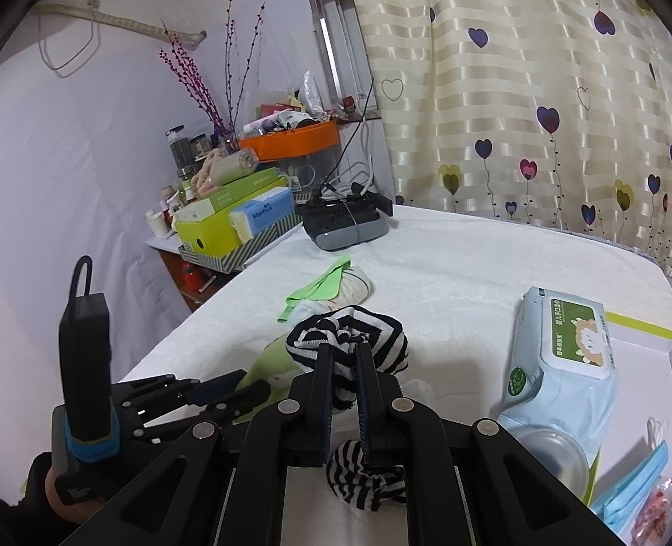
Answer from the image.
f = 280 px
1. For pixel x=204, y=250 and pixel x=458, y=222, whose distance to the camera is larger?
pixel x=204, y=250
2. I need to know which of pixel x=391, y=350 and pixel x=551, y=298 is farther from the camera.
pixel x=551, y=298
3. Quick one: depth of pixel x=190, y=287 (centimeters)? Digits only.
102.3
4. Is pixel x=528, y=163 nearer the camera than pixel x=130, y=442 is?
no
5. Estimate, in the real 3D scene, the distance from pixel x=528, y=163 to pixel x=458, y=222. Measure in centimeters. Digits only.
27.4
